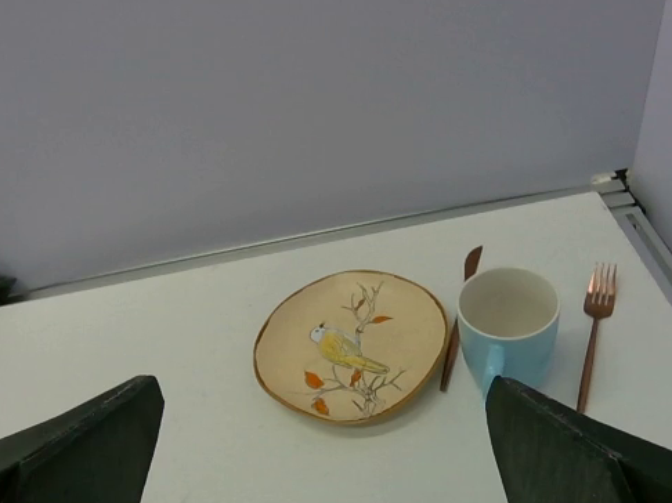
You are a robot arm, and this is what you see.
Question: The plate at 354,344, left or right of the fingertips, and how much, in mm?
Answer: 34 millimetres to the right.

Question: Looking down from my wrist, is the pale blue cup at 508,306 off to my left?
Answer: No.

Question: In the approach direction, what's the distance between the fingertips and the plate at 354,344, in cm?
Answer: 26.5 centimetres.

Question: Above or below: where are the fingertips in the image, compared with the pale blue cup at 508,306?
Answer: Below.

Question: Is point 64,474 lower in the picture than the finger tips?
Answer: Yes.

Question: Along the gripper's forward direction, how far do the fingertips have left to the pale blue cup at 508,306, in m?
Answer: 0.232 metres.

